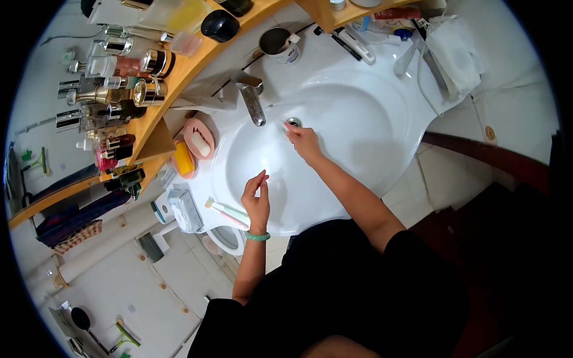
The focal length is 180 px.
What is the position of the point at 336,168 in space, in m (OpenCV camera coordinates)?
(0.119, -0.020, 0.407)

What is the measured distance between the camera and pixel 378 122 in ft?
1.39

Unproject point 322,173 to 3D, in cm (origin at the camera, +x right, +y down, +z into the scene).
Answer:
(9.0, -0.8, 42.4)

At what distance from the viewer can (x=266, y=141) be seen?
0.65 metres

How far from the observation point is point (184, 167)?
582mm

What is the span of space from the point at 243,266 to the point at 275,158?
38.4 centimetres

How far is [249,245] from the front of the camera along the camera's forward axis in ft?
1.42

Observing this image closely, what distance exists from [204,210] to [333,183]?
0.51 meters

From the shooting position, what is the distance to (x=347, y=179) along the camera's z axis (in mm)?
393

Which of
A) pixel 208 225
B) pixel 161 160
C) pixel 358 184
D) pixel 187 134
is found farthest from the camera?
pixel 208 225

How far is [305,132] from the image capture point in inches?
18.05

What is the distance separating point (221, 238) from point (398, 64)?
1533mm

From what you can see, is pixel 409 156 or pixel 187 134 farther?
pixel 187 134

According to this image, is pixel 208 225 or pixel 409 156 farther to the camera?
pixel 208 225

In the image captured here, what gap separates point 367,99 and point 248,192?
15.46 inches

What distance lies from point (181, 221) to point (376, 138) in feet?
2.45

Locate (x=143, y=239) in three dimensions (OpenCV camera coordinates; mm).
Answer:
(-1142, 511, 1103)

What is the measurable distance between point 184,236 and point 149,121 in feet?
5.30

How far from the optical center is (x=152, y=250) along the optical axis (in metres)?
1.12

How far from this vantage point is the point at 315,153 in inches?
17.06

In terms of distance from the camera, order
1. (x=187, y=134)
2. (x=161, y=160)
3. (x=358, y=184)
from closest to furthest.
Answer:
1. (x=358, y=184)
2. (x=161, y=160)
3. (x=187, y=134)

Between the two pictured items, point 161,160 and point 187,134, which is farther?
point 187,134

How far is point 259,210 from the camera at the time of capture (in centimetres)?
43.4
